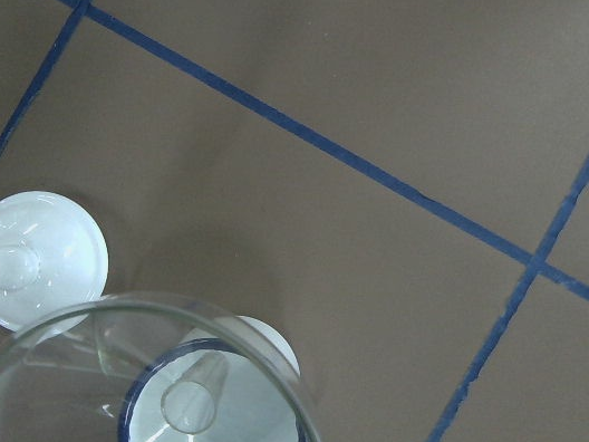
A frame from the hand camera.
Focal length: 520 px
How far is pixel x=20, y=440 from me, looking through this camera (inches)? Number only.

7.8

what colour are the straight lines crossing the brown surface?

Blue

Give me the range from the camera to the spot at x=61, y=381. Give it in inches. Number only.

8.0

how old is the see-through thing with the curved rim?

Can't tell its age from the photo.

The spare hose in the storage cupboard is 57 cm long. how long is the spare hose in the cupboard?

The spare hose is 57 cm long.

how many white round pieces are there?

Two

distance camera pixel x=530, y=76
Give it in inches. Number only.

15.2

